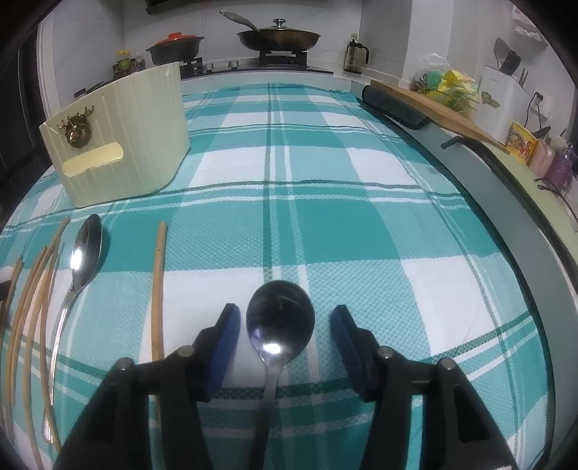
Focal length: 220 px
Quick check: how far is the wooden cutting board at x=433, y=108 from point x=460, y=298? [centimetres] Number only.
31.3
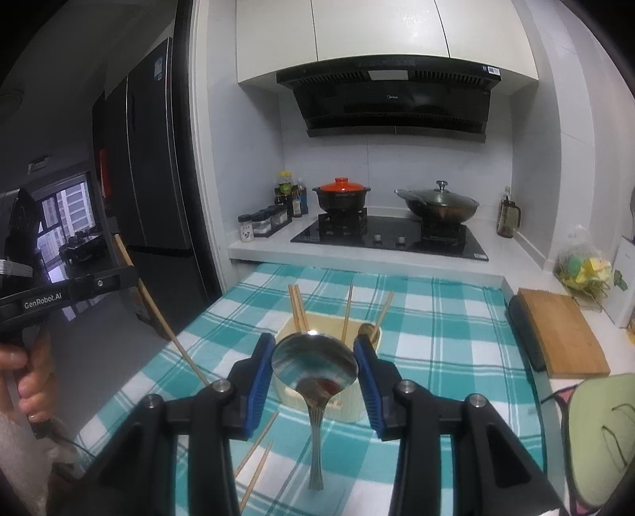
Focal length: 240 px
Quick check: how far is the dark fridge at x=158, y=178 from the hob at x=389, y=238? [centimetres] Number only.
101.8
